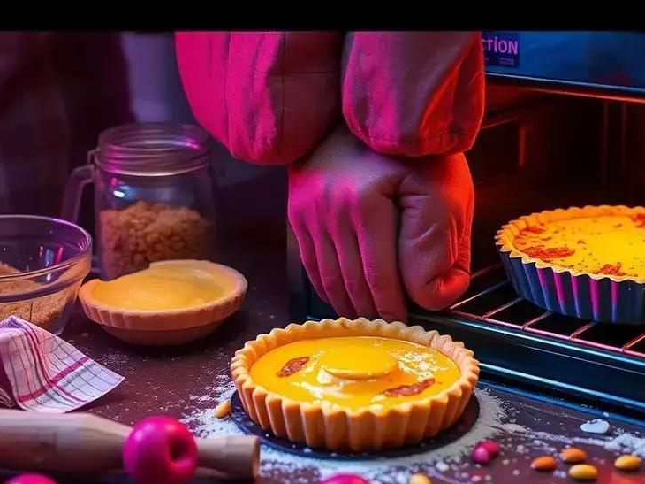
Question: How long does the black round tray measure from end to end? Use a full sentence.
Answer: Along its longest axis, the black round tray measures 0.21 metres.

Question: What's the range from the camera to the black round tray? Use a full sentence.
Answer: Measured from the camera, the black round tray is 1.51 metres away.

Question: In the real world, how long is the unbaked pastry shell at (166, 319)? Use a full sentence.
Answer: The longest measurement of the unbaked pastry shell at (166, 319) is around 0.15 metres.

